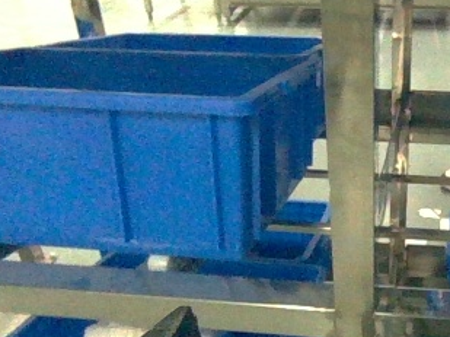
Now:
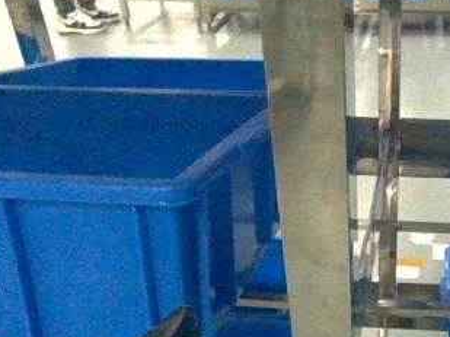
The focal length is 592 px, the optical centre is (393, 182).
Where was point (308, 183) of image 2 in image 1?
[347, 78]
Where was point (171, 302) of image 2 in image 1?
[231, 199]
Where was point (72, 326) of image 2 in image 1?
[153, 217]
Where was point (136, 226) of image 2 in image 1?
[208, 133]
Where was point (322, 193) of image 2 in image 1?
[357, 86]
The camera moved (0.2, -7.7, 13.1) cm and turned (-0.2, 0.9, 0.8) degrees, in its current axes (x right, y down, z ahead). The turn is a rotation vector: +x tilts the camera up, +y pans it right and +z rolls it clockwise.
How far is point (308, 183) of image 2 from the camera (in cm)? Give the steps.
Match in image 1: (347, 78)
Lens distortion: small
With the camera's turn undone = (347, 78) rotated by (0.2, -0.9, -0.8) degrees = (336, 76)
Parallax in y = 76 − 183 = -107 px
Pixels from centre = 76 − 182 = -106 px
Depth = (focal length × move down − pixels from centre × move ahead) ÷ parallax = (592 × (-7.7) − (-106) × 13.1) ÷ (-107) = (-4558.4 − (-1388.6)) ÷ (-107) = -3169.8 ÷ (-107) = 29.6 cm
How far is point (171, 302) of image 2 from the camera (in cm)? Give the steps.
Match in image 1: (231, 199)
Lens distortion: small
With the camera's turn undone = (231, 199) rotated by (0.2, -0.9, -0.8) degrees = (221, 199)
Parallax in y = 199 − 302 = -103 px
Pixels from centre = 199 − 182 = 17 px
Depth = (focal length × move down − pixels from centre × move ahead) ÷ parallax = (592 × (-7.7) − 17 × 13.1) ÷ (-103) = (-4558.4 − 222.7) ÷ (-103) = -4781.1 ÷ (-103) = 46.4 cm
